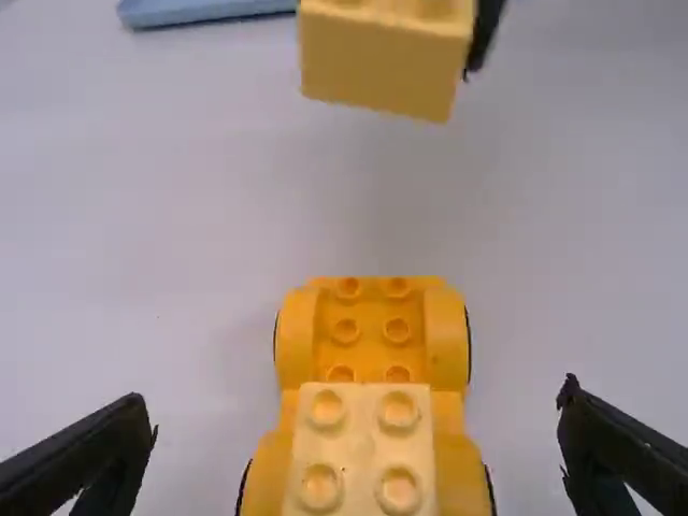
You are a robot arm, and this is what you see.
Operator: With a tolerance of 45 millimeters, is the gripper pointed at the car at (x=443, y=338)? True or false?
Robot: true
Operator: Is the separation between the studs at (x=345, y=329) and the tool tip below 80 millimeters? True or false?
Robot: true
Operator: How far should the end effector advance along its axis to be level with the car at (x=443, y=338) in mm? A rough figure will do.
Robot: Looks like 27 millimeters.
